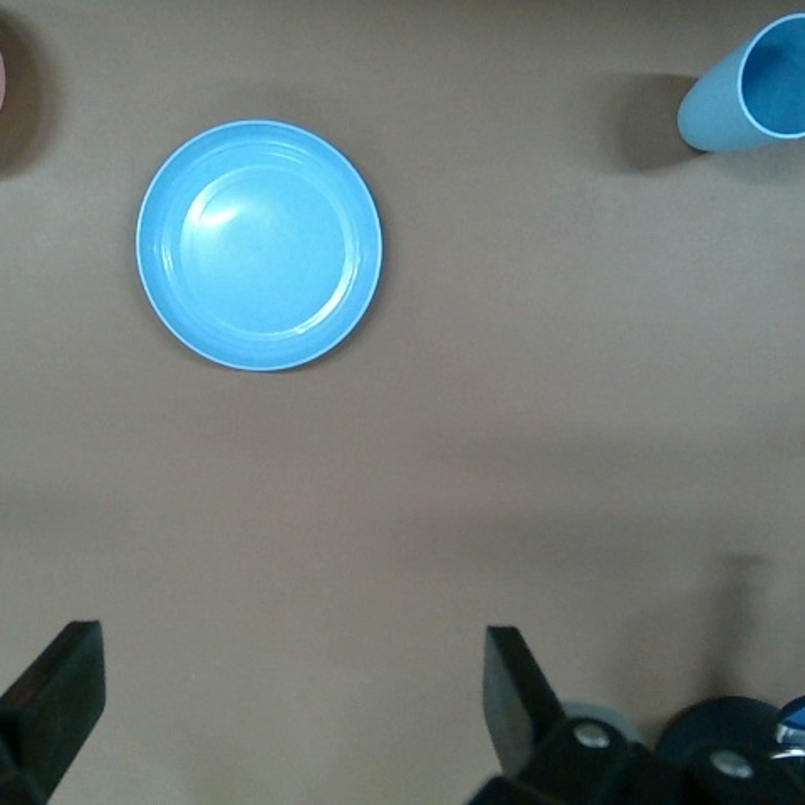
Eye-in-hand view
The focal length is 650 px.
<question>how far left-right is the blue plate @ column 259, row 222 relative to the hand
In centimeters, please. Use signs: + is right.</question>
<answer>-6</answer>
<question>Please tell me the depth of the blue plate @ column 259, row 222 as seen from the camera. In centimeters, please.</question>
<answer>54</answer>
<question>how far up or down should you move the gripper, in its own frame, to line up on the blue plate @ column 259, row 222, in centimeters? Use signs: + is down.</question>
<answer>-17</answer>
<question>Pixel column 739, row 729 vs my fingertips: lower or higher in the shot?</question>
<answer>lower</answer>
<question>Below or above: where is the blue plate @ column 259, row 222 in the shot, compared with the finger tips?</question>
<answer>above</answer>
